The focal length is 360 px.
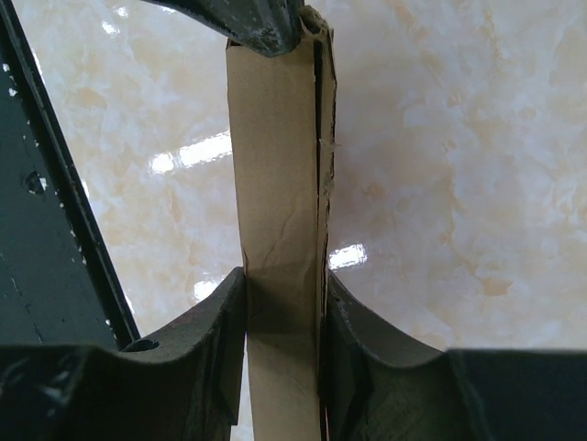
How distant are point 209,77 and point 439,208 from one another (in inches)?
7.17

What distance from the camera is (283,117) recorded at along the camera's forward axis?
11.7 cm

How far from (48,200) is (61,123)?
0.060 m

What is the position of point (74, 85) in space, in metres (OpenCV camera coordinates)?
(-0.156, -0.098, 0.254)

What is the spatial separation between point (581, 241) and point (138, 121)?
321 millimetres

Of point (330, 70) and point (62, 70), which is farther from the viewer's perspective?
point (62, 70)

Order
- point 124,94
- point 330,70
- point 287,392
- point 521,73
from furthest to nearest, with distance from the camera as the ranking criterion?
point 124,94 > point 521,73 > point 287,392 > point 330,70

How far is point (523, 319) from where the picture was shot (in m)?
0.261

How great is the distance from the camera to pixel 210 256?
273 millimetres

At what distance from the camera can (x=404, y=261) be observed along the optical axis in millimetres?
259

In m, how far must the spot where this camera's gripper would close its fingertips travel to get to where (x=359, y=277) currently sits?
0.129

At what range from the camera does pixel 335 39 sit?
232 mm

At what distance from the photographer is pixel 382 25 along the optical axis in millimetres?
227

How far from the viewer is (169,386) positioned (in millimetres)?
47

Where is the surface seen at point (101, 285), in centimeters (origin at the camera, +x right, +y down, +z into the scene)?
(-15.4, 5.0, 28.7)

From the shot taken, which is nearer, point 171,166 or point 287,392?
point 287,392

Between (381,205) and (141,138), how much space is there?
0.583 ft

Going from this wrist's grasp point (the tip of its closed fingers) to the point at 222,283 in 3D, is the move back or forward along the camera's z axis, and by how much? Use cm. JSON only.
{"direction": "back", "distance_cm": 3.1}

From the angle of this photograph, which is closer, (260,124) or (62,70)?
(260,124)

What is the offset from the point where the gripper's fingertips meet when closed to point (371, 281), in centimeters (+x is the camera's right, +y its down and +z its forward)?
(6.1, 2.3, 11.6)

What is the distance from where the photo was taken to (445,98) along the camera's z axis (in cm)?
23.3

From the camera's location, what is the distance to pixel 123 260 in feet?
0.920

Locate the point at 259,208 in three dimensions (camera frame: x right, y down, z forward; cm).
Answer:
(-1.2, -0.5, 12.6)

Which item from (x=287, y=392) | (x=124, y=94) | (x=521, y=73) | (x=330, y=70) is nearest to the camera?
(x=330, y=70)

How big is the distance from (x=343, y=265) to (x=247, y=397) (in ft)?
0.450

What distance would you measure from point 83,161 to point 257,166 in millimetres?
205

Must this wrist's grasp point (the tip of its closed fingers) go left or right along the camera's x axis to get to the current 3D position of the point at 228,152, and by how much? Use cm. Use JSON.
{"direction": "left", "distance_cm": 4.2}
